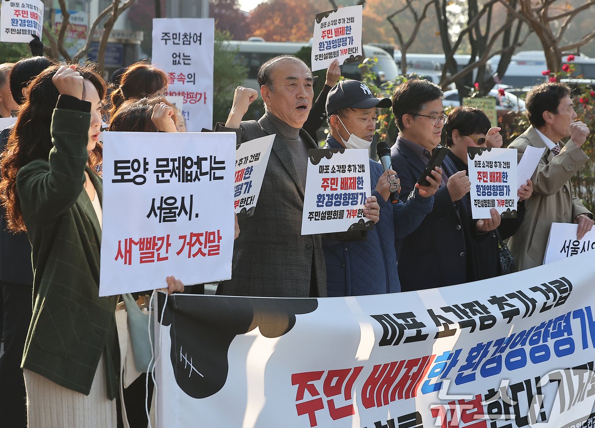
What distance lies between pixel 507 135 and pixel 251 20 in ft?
120

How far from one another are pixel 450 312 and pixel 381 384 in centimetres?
51

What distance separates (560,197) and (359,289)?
1774 mm

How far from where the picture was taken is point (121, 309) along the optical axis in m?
2.61

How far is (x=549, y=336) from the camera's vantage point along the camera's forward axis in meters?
3.74

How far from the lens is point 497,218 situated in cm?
404

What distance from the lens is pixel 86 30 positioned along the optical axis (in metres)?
21.8

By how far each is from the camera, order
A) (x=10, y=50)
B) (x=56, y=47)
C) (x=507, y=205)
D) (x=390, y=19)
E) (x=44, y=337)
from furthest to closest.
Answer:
(x=10, y=50) → (x=390, y=19) → (x=56, y=47) → (x=507, y=205) → (x=44, y=337)

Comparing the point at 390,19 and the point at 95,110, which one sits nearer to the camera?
the point at 95,110

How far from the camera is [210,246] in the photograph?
2.63 m

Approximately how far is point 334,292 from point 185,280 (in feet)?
3.83

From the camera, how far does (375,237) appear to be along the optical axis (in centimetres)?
367

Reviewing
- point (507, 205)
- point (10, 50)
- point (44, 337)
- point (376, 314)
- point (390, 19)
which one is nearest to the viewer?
point (44, 337)

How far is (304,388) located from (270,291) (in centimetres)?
58

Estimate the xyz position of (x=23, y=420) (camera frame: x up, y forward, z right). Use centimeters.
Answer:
(-93, 332, -124)

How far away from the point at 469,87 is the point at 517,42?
3.66 feet

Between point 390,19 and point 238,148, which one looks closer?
point 238,148

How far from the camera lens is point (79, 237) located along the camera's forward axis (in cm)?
250

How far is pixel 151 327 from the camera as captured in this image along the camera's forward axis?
2.67 m

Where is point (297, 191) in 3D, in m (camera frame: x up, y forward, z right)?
(0.11, 3.50, 0.00)

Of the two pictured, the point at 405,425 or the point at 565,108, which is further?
the point at 565,108

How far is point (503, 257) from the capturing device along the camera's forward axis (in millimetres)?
4414

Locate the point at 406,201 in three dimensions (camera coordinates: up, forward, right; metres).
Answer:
(0.07, 3.93, 0.58)
